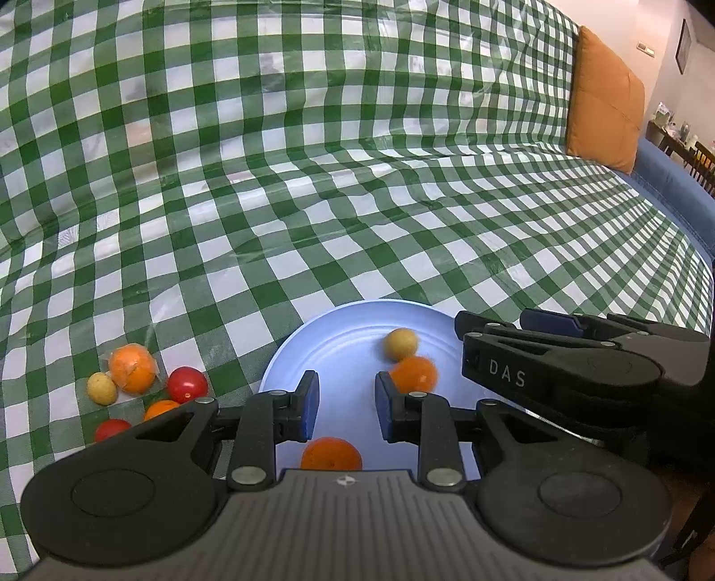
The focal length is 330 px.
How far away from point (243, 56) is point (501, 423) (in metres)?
0.458

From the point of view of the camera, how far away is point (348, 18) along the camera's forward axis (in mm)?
353

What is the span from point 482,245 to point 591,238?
0.283m

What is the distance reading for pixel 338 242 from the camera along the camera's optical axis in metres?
0.346

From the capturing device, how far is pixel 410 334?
0.257m

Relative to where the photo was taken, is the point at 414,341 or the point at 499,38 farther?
the point at 499,38

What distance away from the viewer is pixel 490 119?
57.5cm

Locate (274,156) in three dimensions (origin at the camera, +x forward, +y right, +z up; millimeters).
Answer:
(435, -106, 201)

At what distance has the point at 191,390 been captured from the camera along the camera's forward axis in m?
0.209

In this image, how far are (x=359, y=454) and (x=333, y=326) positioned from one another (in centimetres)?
10.4

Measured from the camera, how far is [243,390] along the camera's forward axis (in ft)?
0.768

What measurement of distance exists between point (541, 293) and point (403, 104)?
1.220ft

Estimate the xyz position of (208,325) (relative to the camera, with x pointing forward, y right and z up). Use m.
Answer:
(0.263, -0.118, -0.023)

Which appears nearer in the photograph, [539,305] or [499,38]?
[539,305]

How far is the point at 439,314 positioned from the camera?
272 millimetres

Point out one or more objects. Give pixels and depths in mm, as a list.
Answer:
- yellow fruit (401,343): 252 mm
- blue plate (286,358): 233 mm
- checked cloth (313,179): 403 mm

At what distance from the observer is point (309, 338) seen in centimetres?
24.8

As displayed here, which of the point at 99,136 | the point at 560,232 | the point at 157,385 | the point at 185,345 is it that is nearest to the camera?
the point at 157,385
